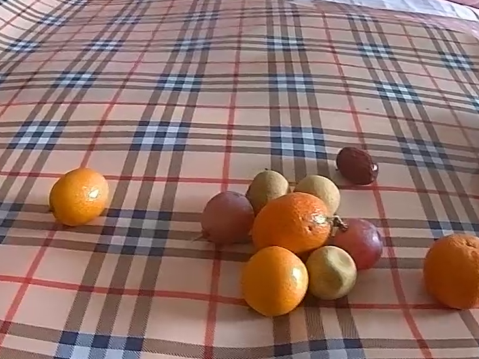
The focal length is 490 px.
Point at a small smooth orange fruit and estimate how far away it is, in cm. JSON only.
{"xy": [78, 197], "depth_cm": 26.3}
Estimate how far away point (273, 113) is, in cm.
37.6
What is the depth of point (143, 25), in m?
0.540
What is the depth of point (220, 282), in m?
0.253
